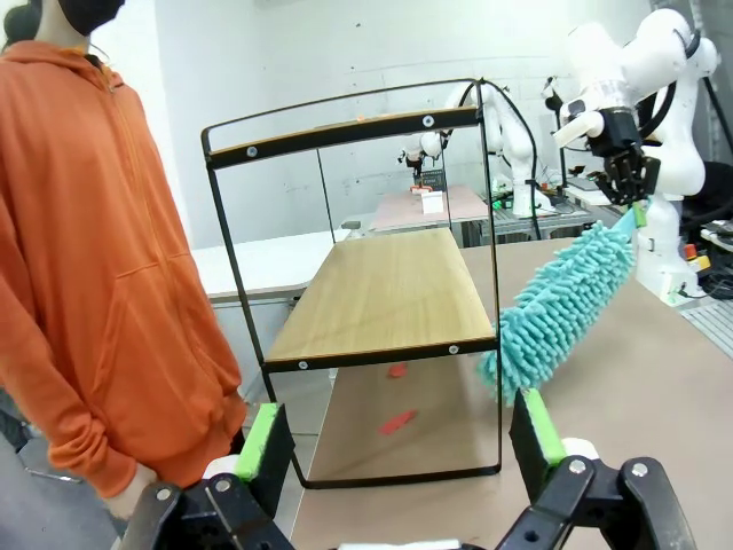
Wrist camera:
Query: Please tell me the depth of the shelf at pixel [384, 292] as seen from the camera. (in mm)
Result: It's roughly 452 mm from the lens.
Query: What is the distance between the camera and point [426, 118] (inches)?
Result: It's 10.6 in away.
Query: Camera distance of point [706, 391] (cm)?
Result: 39.4 cm, roughly.
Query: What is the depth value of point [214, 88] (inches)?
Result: I'd estimate 86.6 in.
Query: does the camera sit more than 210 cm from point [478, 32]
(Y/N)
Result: Y
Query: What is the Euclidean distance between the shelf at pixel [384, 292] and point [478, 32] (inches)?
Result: 136.0 in or so.
